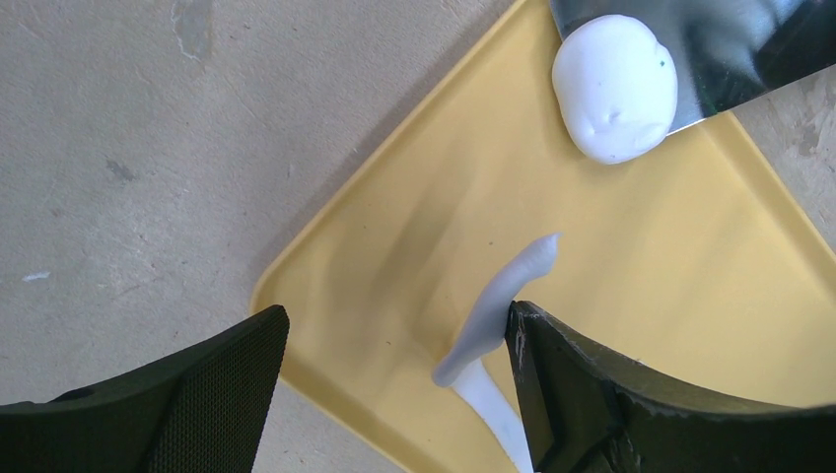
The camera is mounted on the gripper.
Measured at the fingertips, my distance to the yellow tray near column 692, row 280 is 16 cm.
